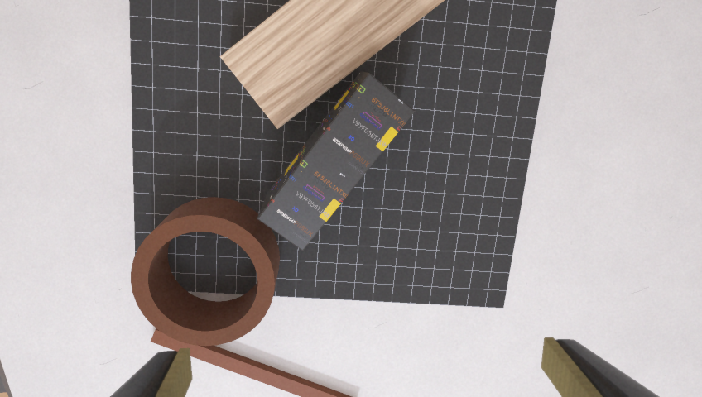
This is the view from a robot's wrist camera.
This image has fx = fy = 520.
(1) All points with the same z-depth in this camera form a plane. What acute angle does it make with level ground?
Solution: Roughly 15 deg.
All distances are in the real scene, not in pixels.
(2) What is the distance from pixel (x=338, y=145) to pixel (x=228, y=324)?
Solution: Roughly 16 cm.
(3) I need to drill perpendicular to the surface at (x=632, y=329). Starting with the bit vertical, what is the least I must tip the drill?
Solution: Roughly 0 deg.
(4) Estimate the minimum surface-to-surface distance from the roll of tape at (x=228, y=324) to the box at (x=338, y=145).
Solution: Roughly 2 cm.
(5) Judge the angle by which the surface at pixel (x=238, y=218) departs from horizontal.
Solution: Roughly 90 deg.
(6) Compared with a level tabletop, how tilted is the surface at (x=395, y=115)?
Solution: Roughly 0 deg.
